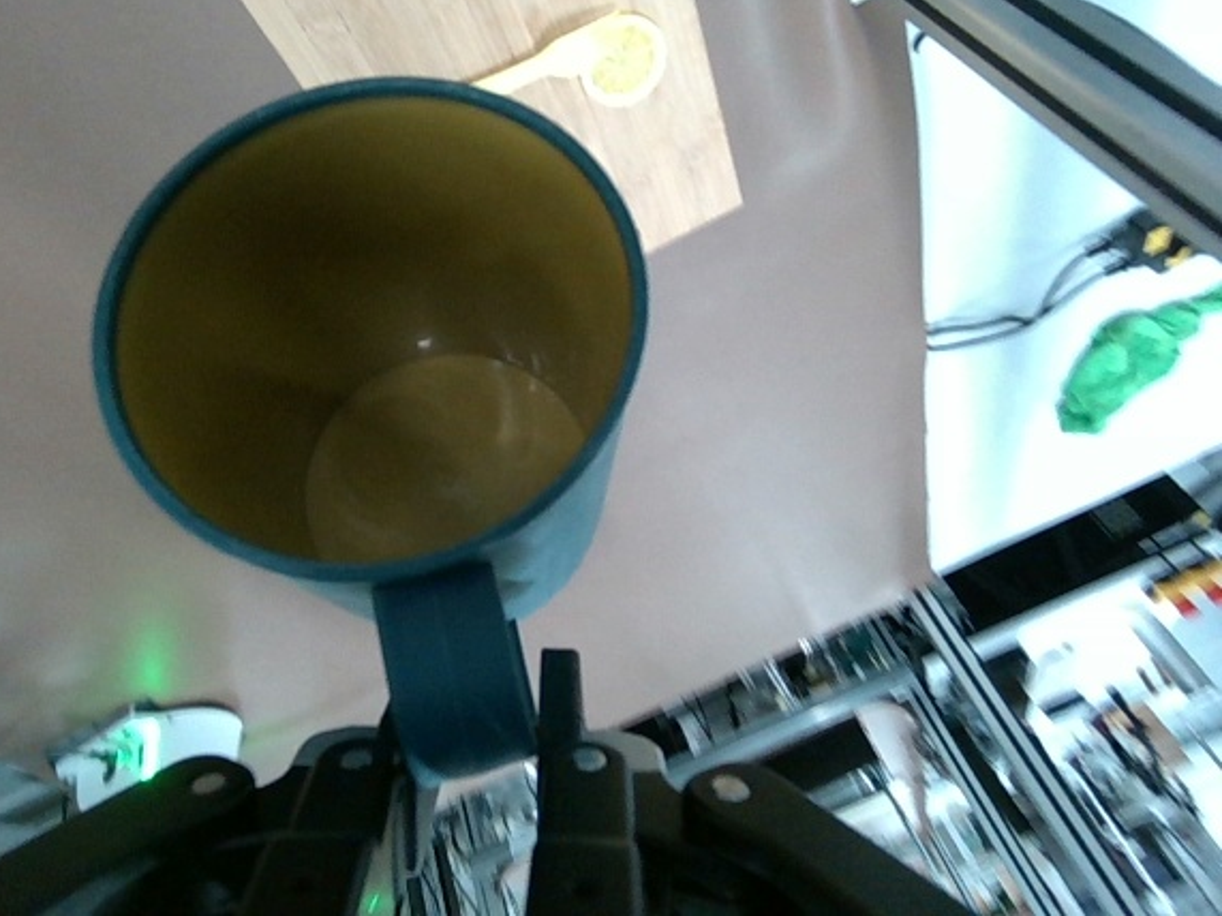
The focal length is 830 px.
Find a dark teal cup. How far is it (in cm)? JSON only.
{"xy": [373, 311], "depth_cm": 18.8}
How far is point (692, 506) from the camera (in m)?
1.018
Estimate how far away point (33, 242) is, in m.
0.524
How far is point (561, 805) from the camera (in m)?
0.103
